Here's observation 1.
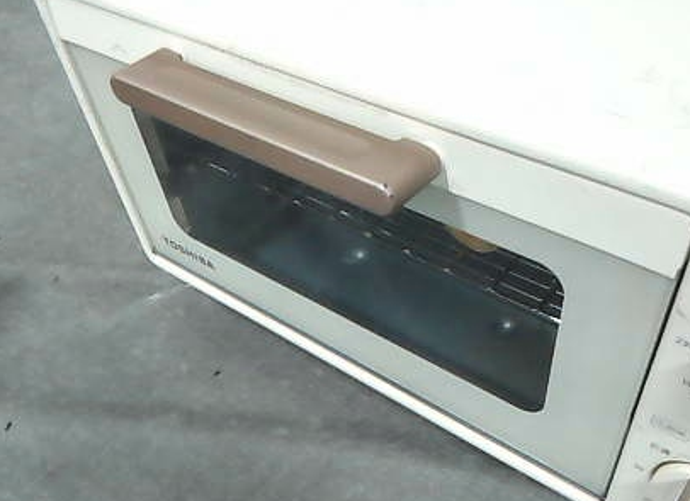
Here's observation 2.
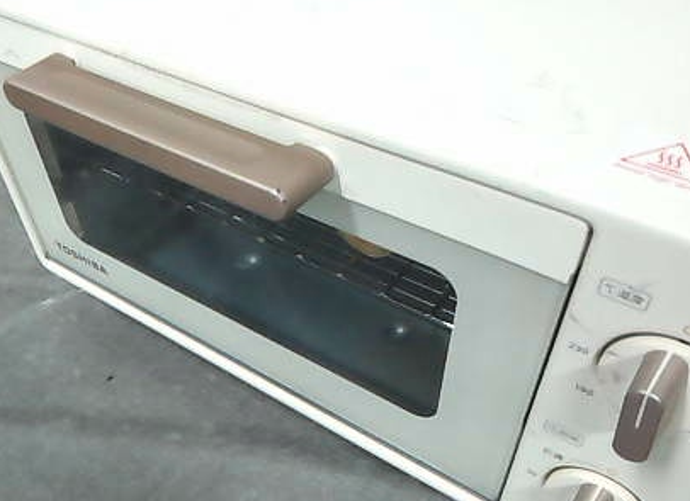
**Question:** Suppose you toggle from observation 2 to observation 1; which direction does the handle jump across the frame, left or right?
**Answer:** right

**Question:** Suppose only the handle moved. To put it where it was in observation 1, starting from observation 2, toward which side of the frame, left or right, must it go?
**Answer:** right

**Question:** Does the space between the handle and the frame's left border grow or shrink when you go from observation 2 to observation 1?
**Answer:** grow

